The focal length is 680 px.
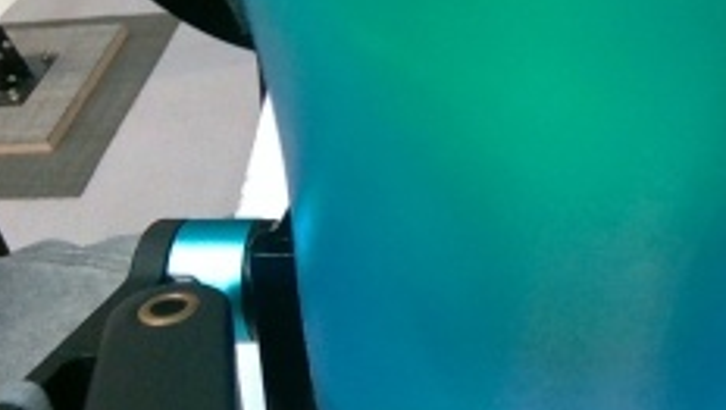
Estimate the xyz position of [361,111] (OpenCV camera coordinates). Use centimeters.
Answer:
(0.0, -0.7, 5.3)

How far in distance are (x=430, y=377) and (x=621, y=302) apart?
0.020 m

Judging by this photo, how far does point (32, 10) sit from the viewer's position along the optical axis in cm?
189.3

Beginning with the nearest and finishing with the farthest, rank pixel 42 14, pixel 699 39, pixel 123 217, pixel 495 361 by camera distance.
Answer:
1. pixel 699 39
2. pixel 495 361
3. pixel 123 217
4. pixel 42 14

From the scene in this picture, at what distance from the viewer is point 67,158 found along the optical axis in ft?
4.751

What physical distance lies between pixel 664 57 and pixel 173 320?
0.179ft

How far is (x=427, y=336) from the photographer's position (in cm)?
6.4

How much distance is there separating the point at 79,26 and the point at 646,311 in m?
1.913

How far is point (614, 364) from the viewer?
0.060m

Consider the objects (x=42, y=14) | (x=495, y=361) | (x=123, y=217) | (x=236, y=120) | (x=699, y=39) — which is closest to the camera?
(x=699, y=39)

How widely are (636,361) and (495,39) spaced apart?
0.033 meters

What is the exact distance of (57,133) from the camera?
148.9 cm

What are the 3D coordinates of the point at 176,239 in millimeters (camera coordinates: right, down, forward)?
(-24, 4, 92)

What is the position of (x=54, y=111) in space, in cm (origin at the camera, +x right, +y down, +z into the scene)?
(-65.3, -20.5, 152.3)

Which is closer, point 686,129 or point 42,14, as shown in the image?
point 686,129

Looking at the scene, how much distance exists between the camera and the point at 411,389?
6.9 cm

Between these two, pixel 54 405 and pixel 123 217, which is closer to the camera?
pixel 54 405

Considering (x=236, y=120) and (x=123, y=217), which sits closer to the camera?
(x=123, y=217)

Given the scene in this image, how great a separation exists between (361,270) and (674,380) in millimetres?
30

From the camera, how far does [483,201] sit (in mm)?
53

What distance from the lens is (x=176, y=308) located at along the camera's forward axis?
0.252 feet

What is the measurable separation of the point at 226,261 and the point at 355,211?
0.034m

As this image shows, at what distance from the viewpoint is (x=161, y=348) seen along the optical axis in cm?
7.0
